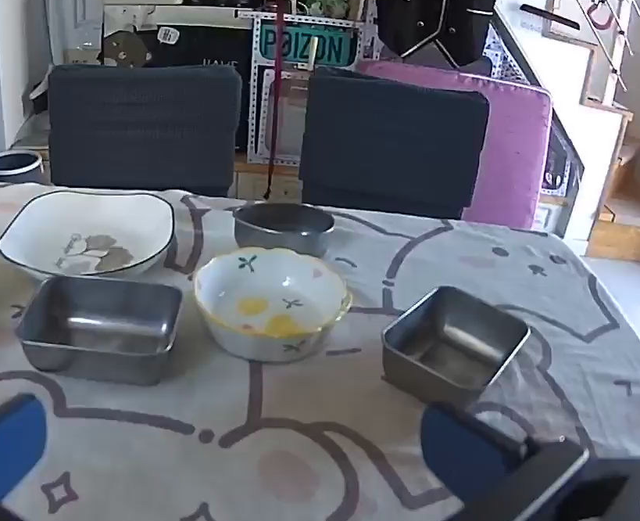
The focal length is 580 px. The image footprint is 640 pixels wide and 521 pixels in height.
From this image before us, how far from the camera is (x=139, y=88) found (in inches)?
41.54

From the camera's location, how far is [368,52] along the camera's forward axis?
81.32 inches

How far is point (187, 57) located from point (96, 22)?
2.201ft

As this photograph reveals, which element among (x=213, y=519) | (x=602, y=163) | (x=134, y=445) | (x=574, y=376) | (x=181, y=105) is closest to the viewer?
(x=213, y=519)

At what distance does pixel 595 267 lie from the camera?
8.064ft

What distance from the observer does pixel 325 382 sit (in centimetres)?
48.0

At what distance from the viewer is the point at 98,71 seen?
1031 millimetres

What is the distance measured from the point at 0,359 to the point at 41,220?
0.854 ft

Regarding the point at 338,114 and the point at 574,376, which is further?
the point at 338,114

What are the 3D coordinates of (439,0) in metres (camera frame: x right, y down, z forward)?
(0.454, -0.926, 1.921)

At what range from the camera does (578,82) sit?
2.167 m

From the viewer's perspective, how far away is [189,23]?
2.058 m

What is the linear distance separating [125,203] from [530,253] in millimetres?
550

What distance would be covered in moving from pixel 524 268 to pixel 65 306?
55.5 centimetres

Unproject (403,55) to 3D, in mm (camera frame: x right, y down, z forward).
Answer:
(320, -743, 2024)

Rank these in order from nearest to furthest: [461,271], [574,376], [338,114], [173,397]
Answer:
[173,397] → [574,376] → [461,271] → [338,114]

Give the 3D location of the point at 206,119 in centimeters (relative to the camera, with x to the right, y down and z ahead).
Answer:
(-21.9, -28.0, 111.2)

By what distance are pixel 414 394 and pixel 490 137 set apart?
5.559ft

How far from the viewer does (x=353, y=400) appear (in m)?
0.466

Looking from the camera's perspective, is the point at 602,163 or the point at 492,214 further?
the point at 602,163

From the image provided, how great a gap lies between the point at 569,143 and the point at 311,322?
2.121 meters

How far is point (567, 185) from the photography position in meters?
2.399

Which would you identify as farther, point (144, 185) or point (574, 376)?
point (144, 185)
